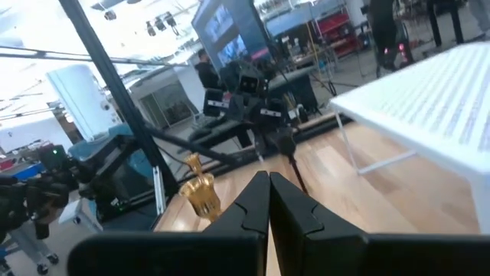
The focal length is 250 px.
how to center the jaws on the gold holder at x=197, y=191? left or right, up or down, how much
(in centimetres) left: 5.1, then down: 5.9
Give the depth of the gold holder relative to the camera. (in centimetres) 20.9
